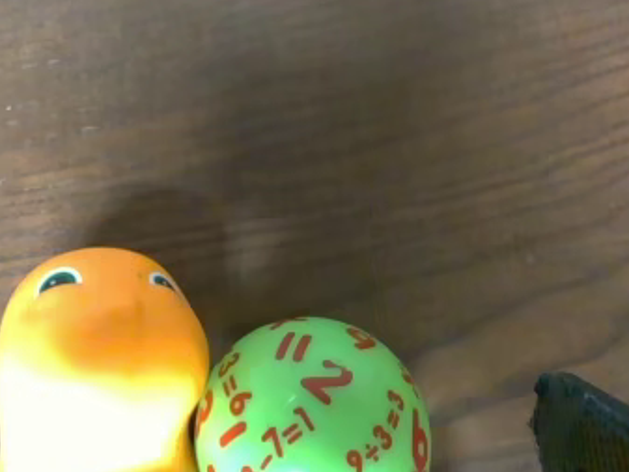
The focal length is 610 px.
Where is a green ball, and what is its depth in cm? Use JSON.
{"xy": [314, 448], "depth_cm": 14.4}
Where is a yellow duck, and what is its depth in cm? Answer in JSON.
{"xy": [103, 346], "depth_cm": 15.3}
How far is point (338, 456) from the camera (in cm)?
14.4
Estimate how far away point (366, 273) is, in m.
0.219
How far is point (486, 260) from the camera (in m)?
0.220
